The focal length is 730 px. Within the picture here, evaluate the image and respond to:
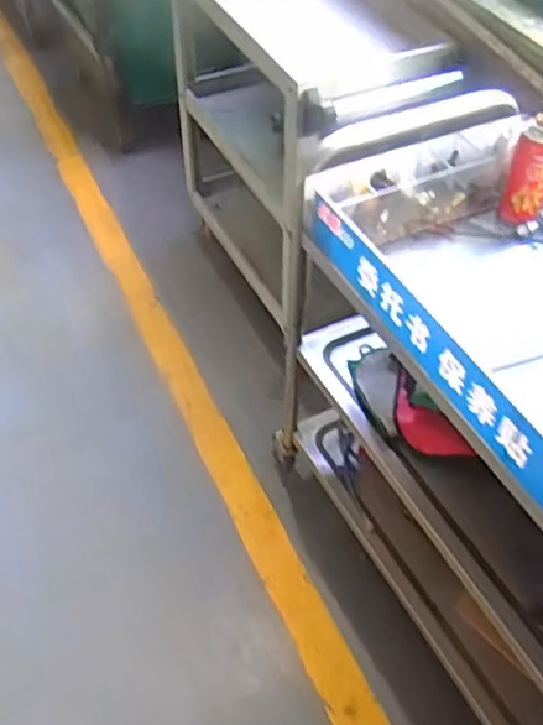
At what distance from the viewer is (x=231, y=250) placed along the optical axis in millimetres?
2081

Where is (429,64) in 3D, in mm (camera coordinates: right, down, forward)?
(321, -602, 1521)

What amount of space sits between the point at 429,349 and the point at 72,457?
1.085 metres

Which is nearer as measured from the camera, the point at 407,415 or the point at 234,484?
the point at 407,415

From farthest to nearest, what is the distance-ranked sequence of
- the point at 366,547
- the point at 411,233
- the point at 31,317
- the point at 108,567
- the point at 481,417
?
the point at 31,317 → the point at 108,567 → the point at 366,547 → the point at 411,233 → the point at 481,417

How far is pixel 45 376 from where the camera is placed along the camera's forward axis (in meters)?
1.898

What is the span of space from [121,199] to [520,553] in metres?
1.894

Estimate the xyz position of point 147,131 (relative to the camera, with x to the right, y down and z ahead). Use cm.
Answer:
(-42.0, -78.0, 252.0)

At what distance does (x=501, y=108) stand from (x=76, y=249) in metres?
1.373

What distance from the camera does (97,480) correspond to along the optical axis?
1.727 meters

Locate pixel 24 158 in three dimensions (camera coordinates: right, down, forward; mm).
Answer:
(-855, -701, 2561)

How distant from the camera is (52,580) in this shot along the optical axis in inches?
61.11

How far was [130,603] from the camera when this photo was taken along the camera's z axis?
1.535 metres

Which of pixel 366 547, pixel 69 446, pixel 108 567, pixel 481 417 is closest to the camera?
pixel 481 417

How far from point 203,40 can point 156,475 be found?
3.543 ft

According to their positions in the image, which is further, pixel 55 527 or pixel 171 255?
pixel 171 255

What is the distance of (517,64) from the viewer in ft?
4.403

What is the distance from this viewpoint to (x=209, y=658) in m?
1.450

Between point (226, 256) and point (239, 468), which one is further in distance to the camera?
point (226, 256)

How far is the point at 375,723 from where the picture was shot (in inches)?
52.74

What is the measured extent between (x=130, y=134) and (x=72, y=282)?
0.705 metres

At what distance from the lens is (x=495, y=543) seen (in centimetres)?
113.0

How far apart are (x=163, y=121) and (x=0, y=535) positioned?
1.526 m
